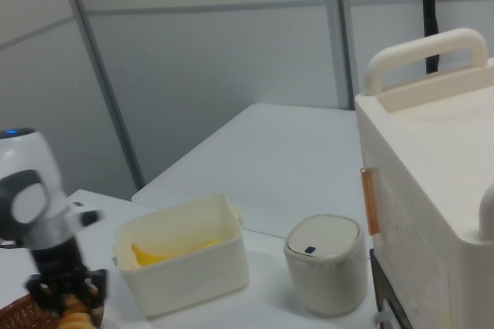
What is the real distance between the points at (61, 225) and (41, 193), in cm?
8.1
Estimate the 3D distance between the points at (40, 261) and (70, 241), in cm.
5.6
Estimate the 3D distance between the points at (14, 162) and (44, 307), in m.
0.29
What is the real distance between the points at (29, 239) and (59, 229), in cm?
4.6
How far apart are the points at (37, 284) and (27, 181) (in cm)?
24.3
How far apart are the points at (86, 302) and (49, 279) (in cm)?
7.1
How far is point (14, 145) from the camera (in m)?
0.86
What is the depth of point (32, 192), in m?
0.85
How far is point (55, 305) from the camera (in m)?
1.03
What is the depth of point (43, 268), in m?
0.97
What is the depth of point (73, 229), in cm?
95.9
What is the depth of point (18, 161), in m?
0.86
